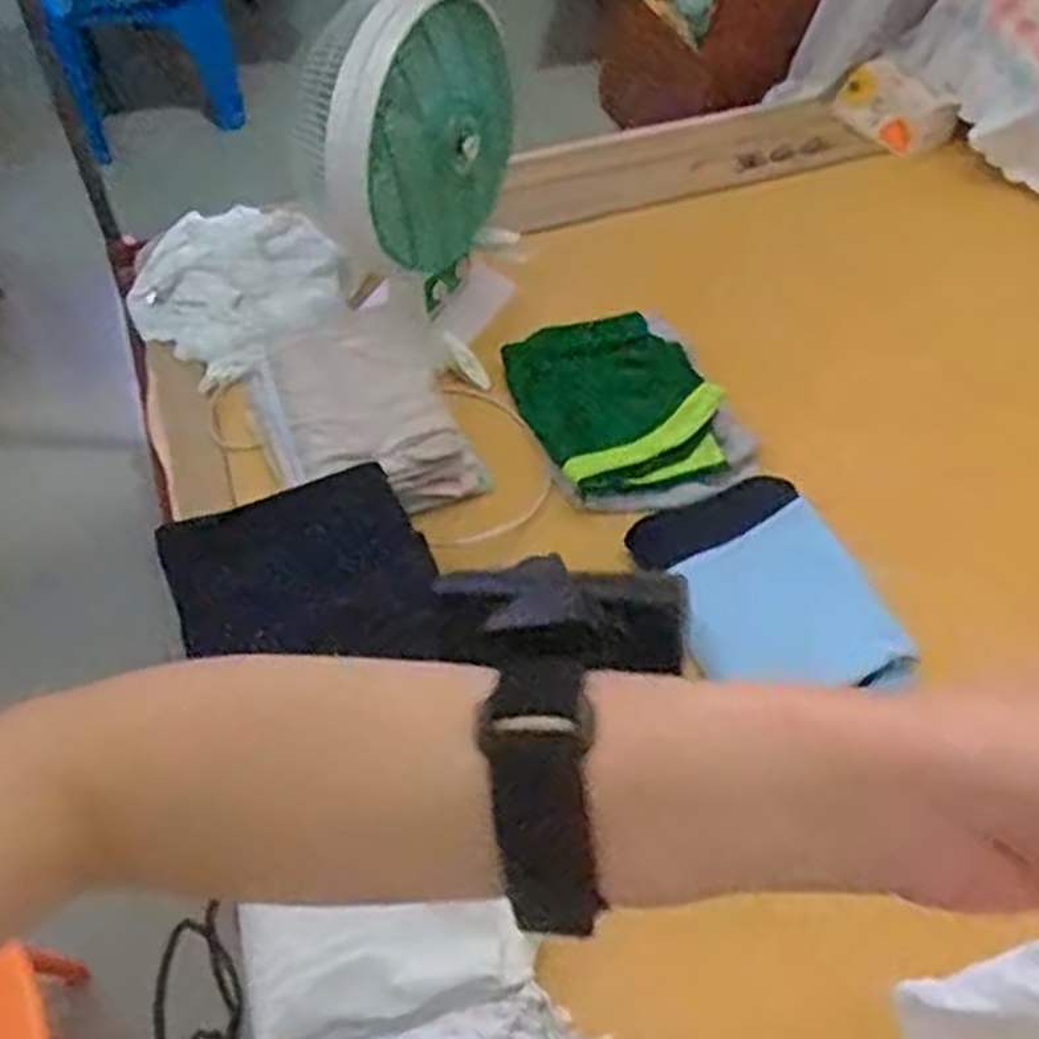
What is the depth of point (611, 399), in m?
1.181
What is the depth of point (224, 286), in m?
1.370
